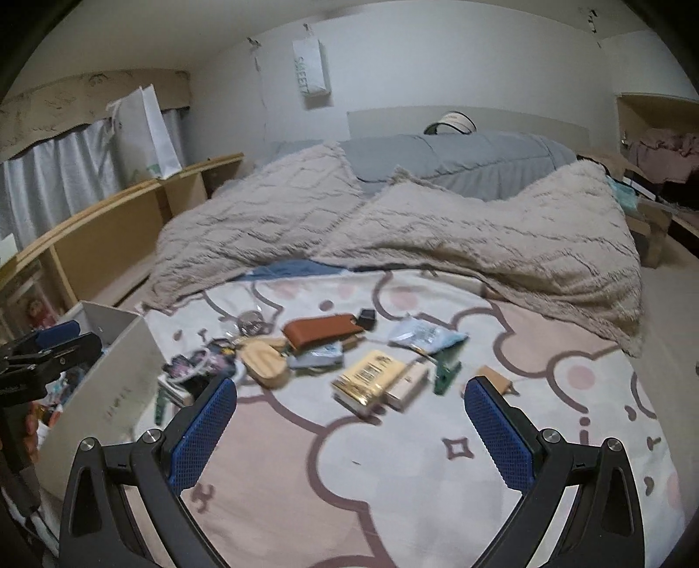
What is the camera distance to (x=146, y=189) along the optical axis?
0.652 meters

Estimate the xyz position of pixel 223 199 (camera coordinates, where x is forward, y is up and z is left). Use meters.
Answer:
(0.711, 0.309, 0.389)

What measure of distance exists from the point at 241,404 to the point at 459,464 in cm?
26.2

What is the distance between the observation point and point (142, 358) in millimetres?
299

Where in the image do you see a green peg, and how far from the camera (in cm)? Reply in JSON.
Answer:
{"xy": [446, 375], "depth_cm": 28.7}

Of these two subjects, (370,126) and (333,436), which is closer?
(333,436)

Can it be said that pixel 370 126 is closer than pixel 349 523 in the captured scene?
No

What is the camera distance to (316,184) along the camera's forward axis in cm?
70.9

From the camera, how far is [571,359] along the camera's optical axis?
26.0cm

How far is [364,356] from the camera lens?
0.348 metres

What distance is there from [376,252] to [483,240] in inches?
8.10

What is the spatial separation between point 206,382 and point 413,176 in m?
0.753

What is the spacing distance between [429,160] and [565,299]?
60.4cm

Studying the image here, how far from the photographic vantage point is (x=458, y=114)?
0.759 m

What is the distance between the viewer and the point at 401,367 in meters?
0.291

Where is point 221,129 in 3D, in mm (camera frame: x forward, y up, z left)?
(1084, 896, 683)

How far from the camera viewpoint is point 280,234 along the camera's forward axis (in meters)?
0.650

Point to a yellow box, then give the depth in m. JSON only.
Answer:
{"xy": [368, 381], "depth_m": 0.280}

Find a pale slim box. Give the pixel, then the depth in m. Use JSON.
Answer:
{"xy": [406, 387], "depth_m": 0.272}

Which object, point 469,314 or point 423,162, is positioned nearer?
point 469,314
